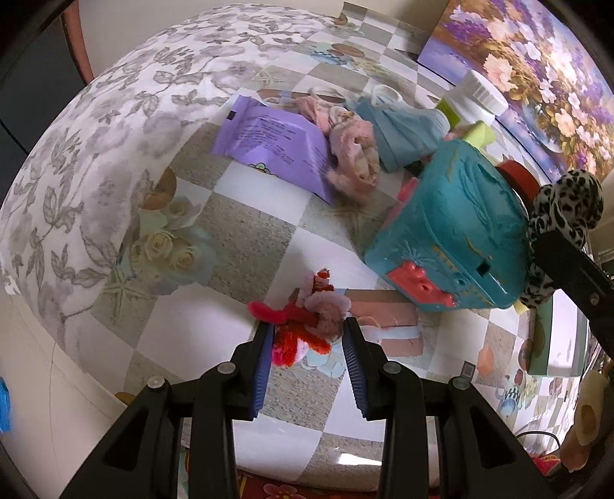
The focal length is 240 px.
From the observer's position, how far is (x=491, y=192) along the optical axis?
0.286 feet

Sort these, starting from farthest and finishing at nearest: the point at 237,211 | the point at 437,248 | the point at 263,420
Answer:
the point at 237,211, the point at 263,420, the point at 437,248

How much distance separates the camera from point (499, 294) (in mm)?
81

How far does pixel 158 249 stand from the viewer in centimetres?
13.8

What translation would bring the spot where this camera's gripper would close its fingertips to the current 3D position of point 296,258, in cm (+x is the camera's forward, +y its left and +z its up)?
(2.2, 0.6, 3.8)

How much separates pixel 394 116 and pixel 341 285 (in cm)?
15.6

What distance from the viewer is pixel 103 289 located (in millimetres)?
123

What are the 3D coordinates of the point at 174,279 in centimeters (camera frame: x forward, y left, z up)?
(13.5, 8.5, -1.0)

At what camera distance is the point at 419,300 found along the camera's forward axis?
14.0 centimetres

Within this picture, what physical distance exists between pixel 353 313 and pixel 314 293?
42mm

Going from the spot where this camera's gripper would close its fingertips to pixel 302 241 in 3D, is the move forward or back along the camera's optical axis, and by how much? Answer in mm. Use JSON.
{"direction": "forward", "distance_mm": 26}

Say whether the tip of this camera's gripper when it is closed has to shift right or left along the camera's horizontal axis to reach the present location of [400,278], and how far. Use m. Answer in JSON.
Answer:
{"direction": "right", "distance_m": 0.058}

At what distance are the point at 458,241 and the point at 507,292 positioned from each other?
0.125 ft

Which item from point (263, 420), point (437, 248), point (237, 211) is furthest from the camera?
point (237, 211)

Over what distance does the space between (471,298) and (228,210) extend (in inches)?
6.15

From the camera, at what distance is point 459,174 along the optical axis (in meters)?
0.09

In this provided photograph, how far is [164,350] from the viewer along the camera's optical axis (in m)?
0.12

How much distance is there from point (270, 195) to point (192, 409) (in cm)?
13.9

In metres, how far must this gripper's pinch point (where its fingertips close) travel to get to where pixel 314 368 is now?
0.03

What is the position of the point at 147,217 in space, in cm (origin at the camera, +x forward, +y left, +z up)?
(14.1, 11.5, 3.4)

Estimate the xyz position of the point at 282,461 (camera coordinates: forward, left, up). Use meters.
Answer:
(0.117, 0.016, -0.134)

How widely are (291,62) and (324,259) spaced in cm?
25.1

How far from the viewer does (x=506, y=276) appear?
0.257 feet

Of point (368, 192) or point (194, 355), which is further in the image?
point (368, 192)

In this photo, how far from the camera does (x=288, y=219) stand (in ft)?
0.52

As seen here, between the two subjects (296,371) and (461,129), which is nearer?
(296,371)

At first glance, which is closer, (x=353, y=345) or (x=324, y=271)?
(x=353, y=345)
